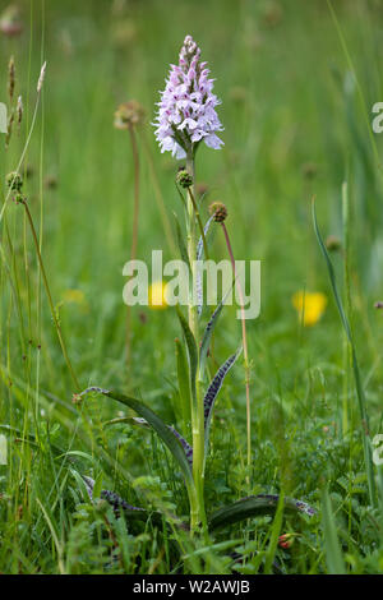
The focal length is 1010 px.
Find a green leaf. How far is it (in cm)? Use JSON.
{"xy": [354, 367], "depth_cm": 60.1}
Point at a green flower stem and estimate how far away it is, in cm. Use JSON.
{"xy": [199, 400], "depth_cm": 57.0}
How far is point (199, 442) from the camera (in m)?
0.572
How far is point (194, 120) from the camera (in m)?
0.552
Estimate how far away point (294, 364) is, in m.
0.889
